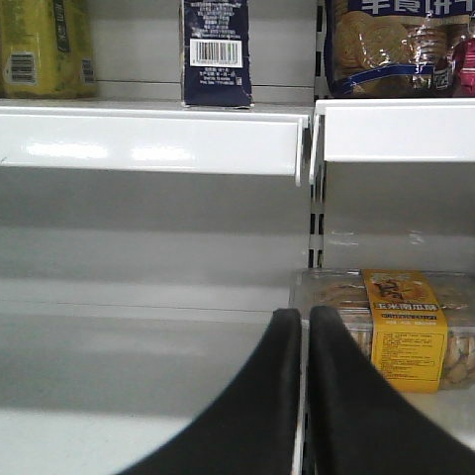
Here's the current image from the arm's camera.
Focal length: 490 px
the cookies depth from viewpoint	29.6 cm
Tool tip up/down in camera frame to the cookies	Up
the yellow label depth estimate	48.0 cm
